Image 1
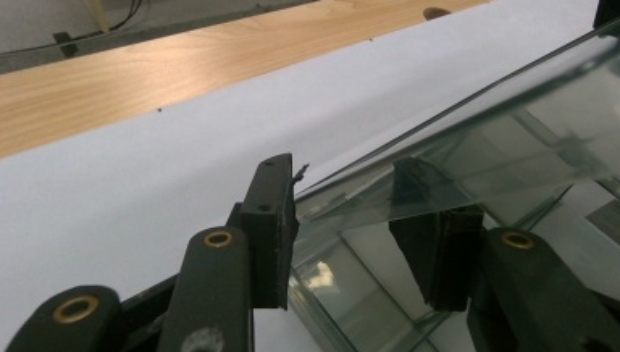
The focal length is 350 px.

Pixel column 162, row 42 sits 306 millimetres from the camera.
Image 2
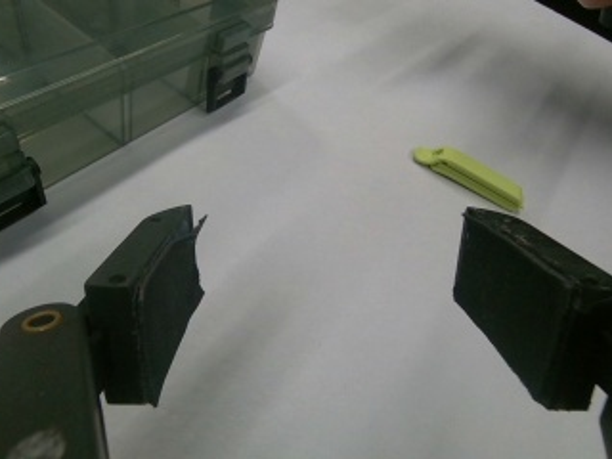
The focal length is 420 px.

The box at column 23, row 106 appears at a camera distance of 127 millimetres.
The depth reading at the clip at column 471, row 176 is 238 millimetres.
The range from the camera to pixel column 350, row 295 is 177 millimetres.
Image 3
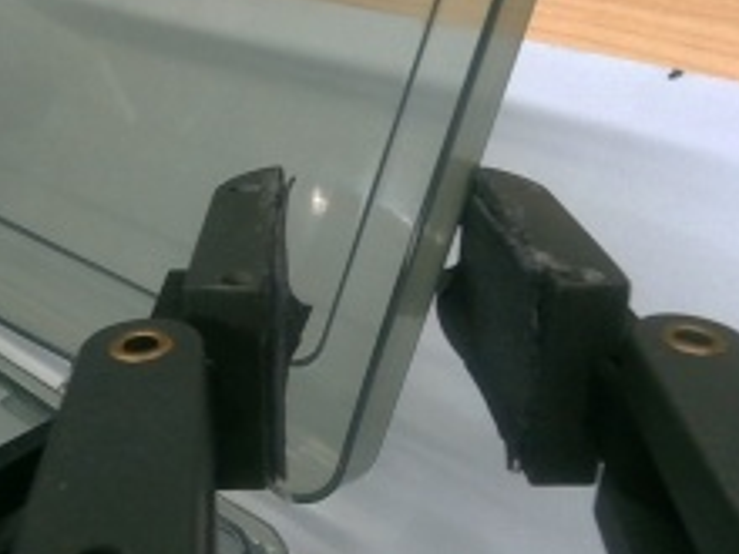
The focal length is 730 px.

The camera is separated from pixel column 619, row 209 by 152 millimetres.
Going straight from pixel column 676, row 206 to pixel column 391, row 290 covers 79 millimetres.
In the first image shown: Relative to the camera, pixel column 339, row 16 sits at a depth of 381 millimetres.
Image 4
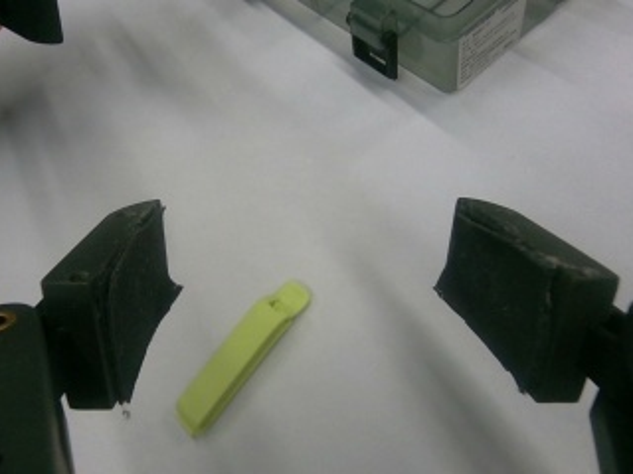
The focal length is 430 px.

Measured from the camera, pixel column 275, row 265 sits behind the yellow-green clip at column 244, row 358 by 23 millimetres.
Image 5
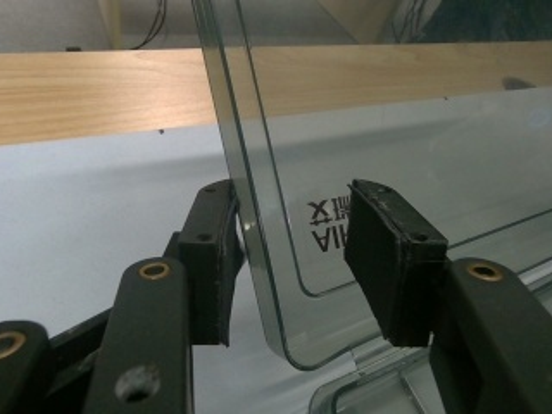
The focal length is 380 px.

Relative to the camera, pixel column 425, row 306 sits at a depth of 77 millimetres.
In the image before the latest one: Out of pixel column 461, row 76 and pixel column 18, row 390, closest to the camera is pixel column 18, row 390.
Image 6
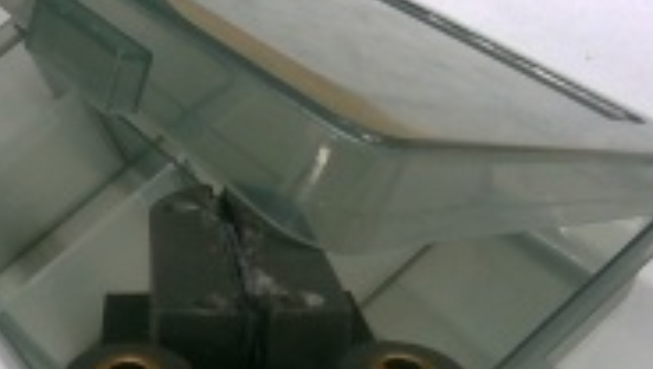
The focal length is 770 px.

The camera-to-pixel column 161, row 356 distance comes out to 75 millimetres.
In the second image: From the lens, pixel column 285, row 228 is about 187 millimetres away.
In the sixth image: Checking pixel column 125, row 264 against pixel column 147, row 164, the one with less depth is pixel column 125, row 264.
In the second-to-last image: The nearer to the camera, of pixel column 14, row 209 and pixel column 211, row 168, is pixel column 14, row 209.
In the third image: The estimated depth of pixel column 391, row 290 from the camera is 98 millimetres.
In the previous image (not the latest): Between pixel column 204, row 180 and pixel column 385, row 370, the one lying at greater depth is pixel column 204, row 180.
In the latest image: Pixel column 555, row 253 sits 222 millimetres from the camera.
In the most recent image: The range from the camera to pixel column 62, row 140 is 235 millimetres.
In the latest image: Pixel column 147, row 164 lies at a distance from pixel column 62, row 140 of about 35 millimetres.
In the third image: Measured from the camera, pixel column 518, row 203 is 94 millimetres away.
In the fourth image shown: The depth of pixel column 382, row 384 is 147 millimetres.
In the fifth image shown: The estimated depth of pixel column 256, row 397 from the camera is 119 millimetres.
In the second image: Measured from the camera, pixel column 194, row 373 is 139 millimetres away.
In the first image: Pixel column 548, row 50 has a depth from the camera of 374 millimetres.
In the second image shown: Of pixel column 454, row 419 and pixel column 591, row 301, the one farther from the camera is pixel column 454, row 419.
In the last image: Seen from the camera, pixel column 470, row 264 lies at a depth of 223 millimetres.
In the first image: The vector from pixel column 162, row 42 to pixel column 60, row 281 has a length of 220 millimetres.
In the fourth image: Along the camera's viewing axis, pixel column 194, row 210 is 202 millimetres out.
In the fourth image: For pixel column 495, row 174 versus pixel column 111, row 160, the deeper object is pixel column 111, row 160.
